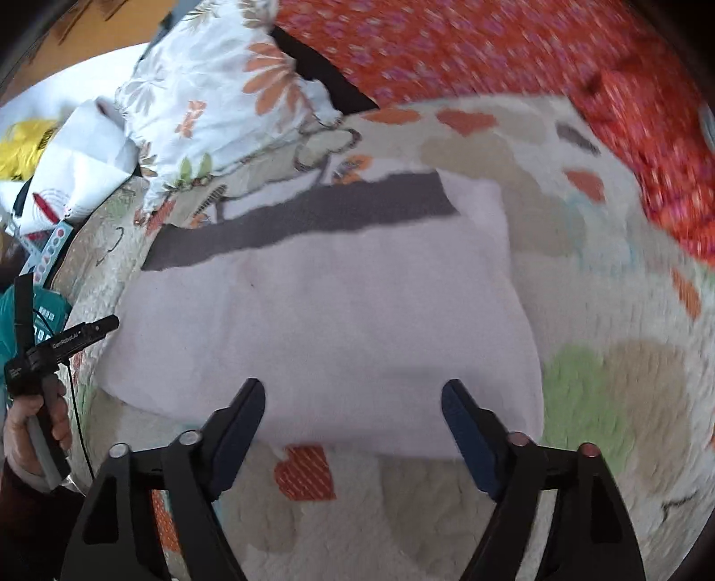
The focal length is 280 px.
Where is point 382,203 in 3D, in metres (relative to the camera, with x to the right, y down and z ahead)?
(0.026, -0.094, 0.231)

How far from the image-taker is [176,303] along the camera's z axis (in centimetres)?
25.1

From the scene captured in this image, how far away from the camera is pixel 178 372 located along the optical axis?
210mm

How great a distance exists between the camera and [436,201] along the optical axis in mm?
220

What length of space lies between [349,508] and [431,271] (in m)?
0.160

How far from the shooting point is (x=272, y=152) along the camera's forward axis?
37.9 centimetres

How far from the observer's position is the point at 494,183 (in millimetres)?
216

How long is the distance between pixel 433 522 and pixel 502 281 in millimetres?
153

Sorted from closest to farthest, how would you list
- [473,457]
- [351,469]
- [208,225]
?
[473,457]
[351,469]
[208,225]

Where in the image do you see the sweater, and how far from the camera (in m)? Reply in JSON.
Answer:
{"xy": [335, 304], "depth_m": 0.184}

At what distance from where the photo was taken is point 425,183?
0.236 meters

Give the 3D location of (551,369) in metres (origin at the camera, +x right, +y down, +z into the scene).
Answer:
(0.128, 0.039, 0.141)

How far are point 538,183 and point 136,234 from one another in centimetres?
65.7

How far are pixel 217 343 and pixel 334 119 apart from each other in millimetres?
380

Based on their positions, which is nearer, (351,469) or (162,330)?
(351,469)

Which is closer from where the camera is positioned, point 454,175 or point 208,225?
point 454,175

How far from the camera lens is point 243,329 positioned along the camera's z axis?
196mm

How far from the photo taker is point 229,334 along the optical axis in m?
0.199
